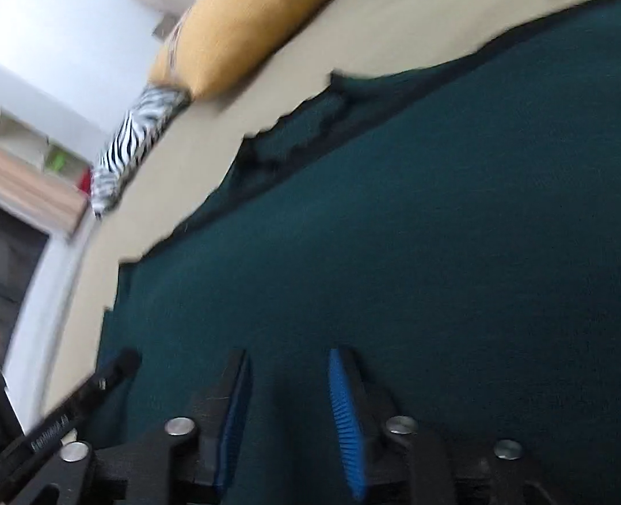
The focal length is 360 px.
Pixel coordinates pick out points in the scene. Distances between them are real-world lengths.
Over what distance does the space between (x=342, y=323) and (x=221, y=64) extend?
37.7 centimetres

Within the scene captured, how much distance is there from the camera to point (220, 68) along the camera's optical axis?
384 mm

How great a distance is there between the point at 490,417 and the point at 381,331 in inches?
1.95

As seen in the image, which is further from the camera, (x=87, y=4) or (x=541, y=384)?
(x=87, y=4)

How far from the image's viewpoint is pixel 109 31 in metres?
1.595

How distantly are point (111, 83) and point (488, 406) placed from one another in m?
2.475

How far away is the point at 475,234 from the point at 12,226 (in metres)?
3.136

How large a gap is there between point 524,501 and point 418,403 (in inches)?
2.01

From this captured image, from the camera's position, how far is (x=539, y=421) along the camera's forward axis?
0.075 meters

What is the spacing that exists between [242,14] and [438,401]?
1.490 feet

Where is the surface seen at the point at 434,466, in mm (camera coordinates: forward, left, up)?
(64, -28, -46)

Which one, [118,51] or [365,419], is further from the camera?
[118,51]

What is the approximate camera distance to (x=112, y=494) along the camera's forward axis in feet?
0.184

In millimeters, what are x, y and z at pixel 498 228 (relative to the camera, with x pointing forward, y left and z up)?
(111, -65, 9)

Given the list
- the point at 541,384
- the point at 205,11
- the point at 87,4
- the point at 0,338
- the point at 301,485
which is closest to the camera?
the point at 541,384

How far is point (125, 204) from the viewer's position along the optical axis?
1.646ft

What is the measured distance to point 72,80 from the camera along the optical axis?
1677mm

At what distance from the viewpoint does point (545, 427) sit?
73mm

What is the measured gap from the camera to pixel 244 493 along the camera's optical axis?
0.116 m

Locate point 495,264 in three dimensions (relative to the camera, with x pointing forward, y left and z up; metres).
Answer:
(0.106, -0.061, -0.003)

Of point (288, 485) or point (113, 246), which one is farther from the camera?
point (113, 246)

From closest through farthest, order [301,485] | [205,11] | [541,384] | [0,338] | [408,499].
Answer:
[408,499] → [541,384] → [301,485] → [205,11] → [0,338]

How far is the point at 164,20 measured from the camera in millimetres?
1594
